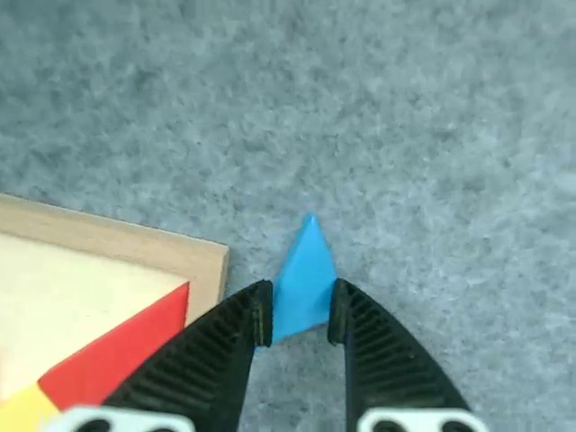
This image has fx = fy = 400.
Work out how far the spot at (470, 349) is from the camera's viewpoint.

roughly 5.1 inches

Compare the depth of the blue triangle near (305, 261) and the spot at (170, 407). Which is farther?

the blue triangle near (305, 261)

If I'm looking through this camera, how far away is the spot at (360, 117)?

roughly 4.6 inches

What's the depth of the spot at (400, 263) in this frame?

roughly 4.9 inches

